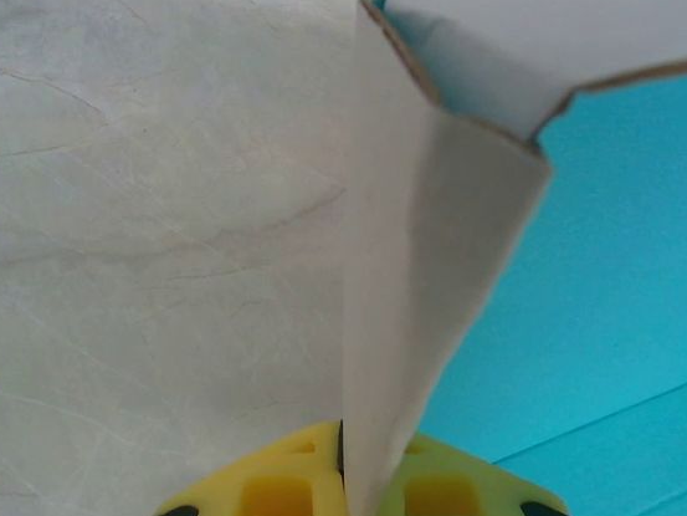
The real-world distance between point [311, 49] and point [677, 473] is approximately 24.0 centimeters.
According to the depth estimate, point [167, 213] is 20.3 centimeters from the camera.
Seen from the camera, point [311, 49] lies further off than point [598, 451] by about 10.4 centimeters.
